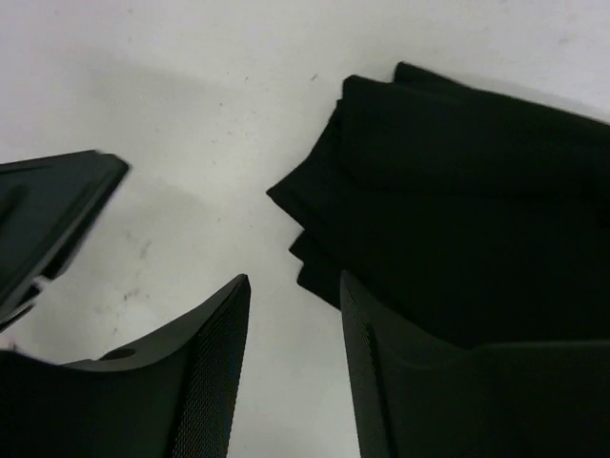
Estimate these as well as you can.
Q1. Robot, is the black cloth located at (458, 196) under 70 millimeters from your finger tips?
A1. No.

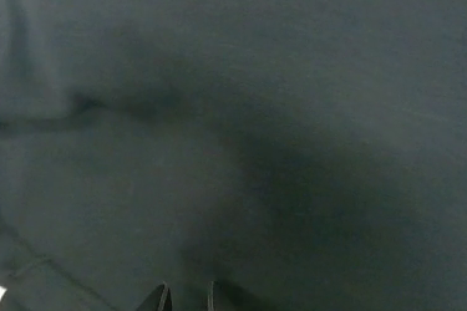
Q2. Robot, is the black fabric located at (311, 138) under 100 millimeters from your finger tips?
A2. Yes.

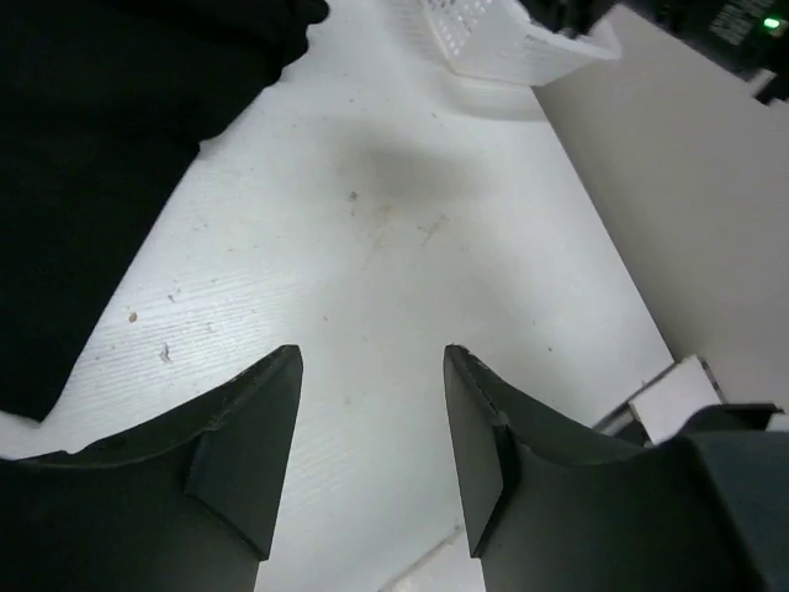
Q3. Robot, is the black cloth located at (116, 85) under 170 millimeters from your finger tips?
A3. No.

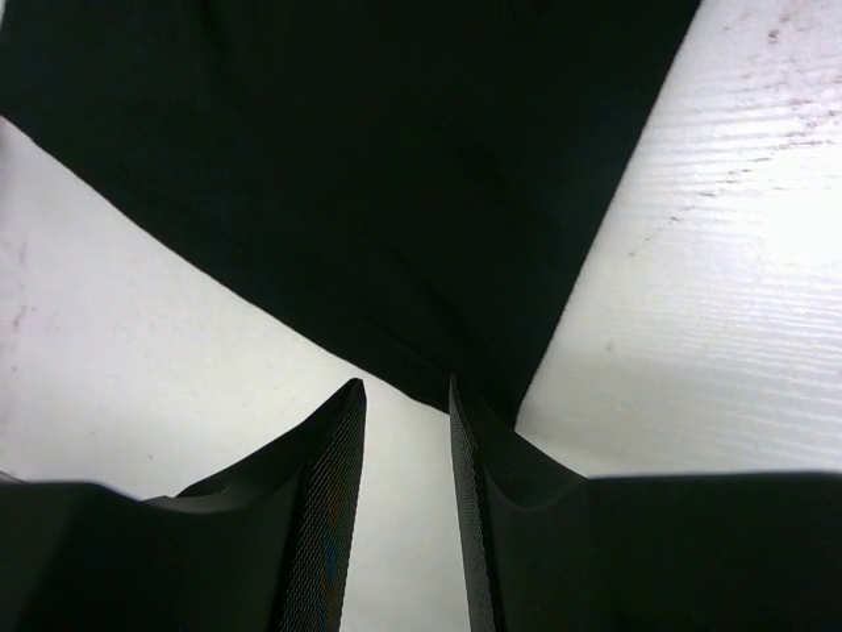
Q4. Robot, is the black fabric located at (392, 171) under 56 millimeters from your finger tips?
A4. No.

